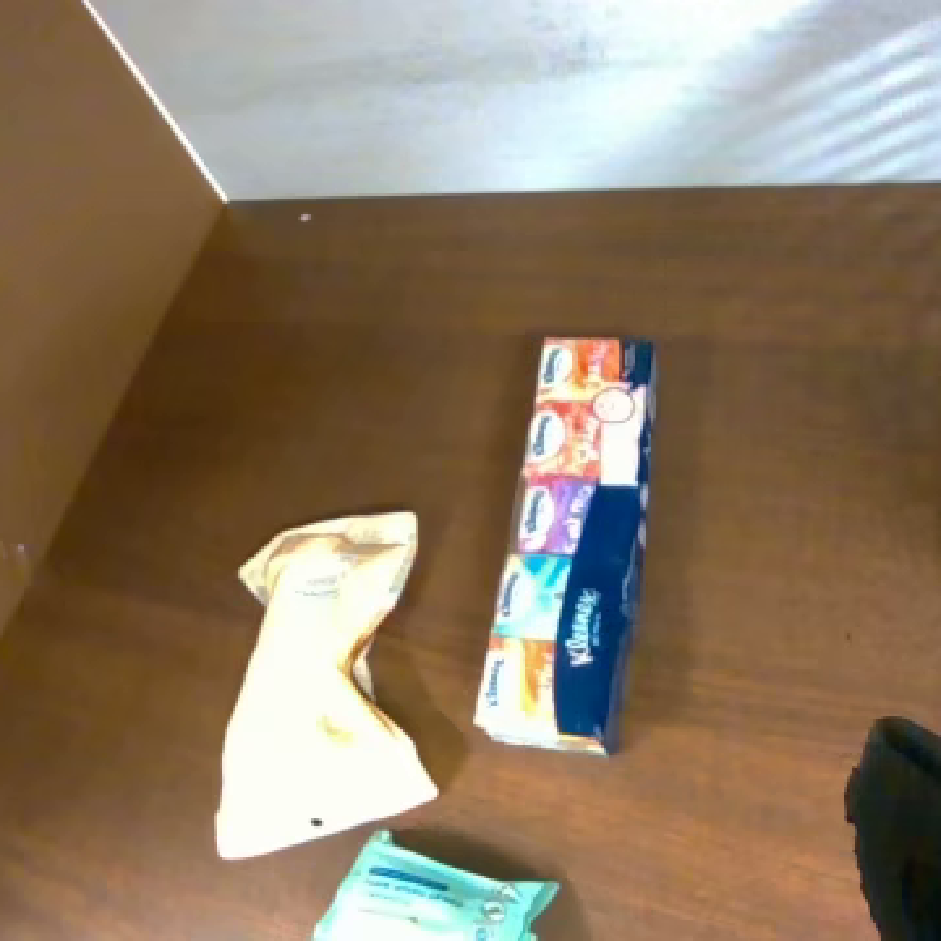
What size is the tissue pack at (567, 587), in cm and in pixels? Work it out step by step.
Physical size ≈ 26.6 cm
Edge pixels: (543, 745), (607, 337)
Apparent size = √((607 − 543)² + (745 − 337)²) = 413 px
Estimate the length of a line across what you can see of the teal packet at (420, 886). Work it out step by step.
Physical size ≈ 11.9 cm
Edge pixels: (343, 886), (555, 886)
Apparent size = 555 − 343 = 212 px
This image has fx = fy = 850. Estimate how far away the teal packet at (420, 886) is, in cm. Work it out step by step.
Distance = focal length × physical size / apparent size = 850 × 11.9 / 212 = 47.7 cm
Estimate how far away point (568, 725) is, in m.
0.46
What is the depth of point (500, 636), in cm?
49.8
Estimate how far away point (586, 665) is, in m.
0.47
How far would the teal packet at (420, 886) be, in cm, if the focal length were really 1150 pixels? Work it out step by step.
Distance = focal length × physical size / apparent size = 1150 × 11.9 / 212 = 64.6 cm
